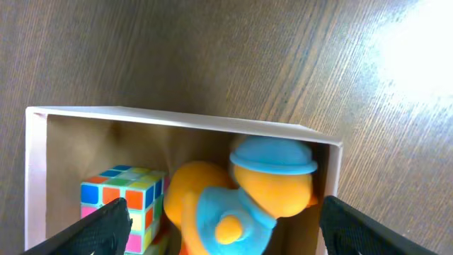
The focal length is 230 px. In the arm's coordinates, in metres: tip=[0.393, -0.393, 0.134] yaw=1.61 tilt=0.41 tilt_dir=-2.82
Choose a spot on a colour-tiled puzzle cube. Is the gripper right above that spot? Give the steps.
Colour-tiled puzzle cube: at (136, 183)
Going straight down, the gripper lands at: (234, 177)
Gap right in the picture ≈ -0.088 m
Gap up in the picture ≈ -0.021 m
Picture right, in the arm's axes = (cos(yaw), sin(yaw)) = (cos(1.61), sin(1.61)) = (-0.039, 0.999)
Picture up, in the arm's axes = (-sin(yaw), cos(yaw)) = (-0.999, -0.039)
Move = gap right * picture right + gap up * picture up = -0.088 * (-0.039, 0.999) + (-0.021) * (-0.999, -0.039) = (0.024, -0.087) m
New position = tip + move = (0.393, -0.393) + (0.024, -0.087) = (0.417, -0.480) m
Distance to move = sqrt(0.024^2 + (-0.087)^2) = 0.090 m
Lined up (within 0.02 m)? 0.090 >= 0.02, so no
